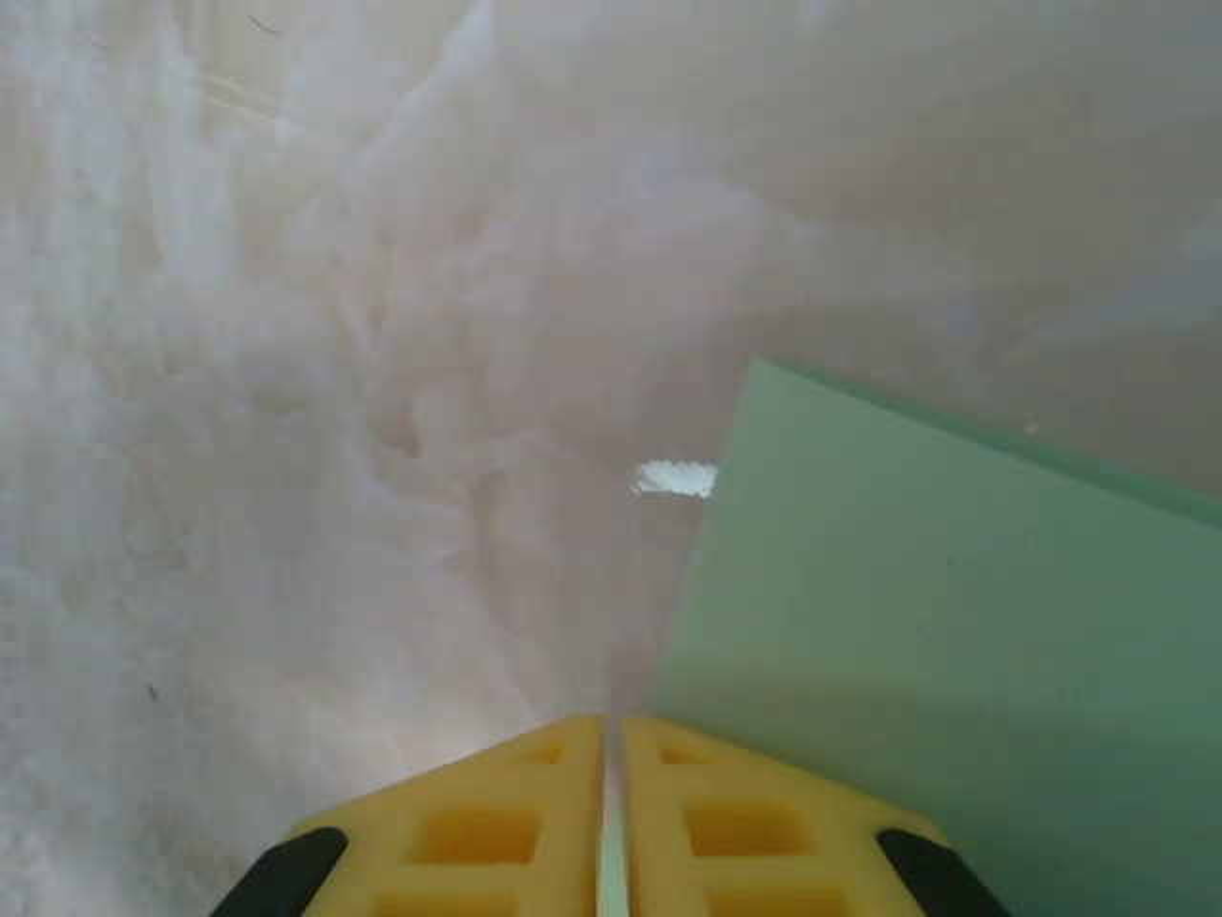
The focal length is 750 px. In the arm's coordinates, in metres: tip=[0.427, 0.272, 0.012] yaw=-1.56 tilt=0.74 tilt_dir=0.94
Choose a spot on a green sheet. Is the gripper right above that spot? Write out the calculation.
Green sheet: pixel (955, 650)
Where the gripper would land: (628, 744)
Offset right in the picture ≈ 0.038 m
Offset up in the picture ≈ 0.019 m
Picture right, in the arm's axes = (cos(yaw), sin(yaw)) = (cos(-1.56), sin(-1.56)) = (0.011, -1.000)
Picture up, in the arm's axes = (-sin(yaw), cos(yaw)) = (1.000, 0.011)
Move = offset right × picture right + offset up × picture up = 0.038 × (0.011, -1.000) + 0.019 × (1.000, 0.011) = (0.019, -0.038) m
Target = tip + move = (0.427, 0.272) + (0.019, -0.038) = (0.446, 0.234) m
Distance to move = √(0.019² + (-0.038)²) = 0.042 m
Lined up (within 0.02 m)? 0.042 ≥ 0.02, so no
